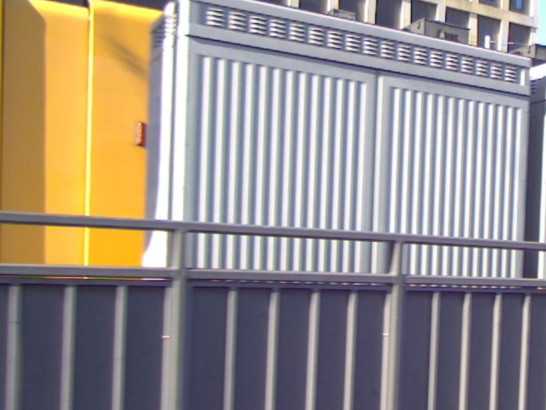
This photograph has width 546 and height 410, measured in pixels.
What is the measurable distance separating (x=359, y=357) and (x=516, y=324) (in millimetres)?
642

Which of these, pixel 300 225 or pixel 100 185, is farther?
pixel 100 185

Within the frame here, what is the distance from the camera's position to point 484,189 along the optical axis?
3.02 meters

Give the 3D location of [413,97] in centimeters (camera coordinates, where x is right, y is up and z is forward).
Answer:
(52, 38, 290)

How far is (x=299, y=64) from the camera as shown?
2.74 metres

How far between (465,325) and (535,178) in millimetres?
819

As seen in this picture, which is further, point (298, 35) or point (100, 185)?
point (100, 185)

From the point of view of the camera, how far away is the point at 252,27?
2.68 metres

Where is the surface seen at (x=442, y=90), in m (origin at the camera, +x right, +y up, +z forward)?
(0.64, 0.41, 2.95)

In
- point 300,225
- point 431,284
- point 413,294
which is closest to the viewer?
point 413,294

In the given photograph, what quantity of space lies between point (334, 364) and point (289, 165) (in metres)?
0.68

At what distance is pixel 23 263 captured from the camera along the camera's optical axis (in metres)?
6.62

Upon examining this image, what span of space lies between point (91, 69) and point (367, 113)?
4481 mm

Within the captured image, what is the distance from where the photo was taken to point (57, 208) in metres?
6.74

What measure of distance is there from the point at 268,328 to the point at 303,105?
0.78 m

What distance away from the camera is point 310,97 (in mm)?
2753

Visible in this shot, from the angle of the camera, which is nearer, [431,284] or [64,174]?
[431,284]

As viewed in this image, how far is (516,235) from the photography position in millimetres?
3130

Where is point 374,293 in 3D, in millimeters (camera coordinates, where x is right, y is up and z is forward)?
(326, -271, 2483)

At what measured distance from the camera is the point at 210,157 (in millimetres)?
2619

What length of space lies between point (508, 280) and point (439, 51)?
35.9 inches

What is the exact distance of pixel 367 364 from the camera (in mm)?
2482

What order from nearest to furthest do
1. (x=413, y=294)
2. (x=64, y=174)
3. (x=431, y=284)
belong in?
(x=413, y=294) → (x=431, y=284) → (x=64, y=174)
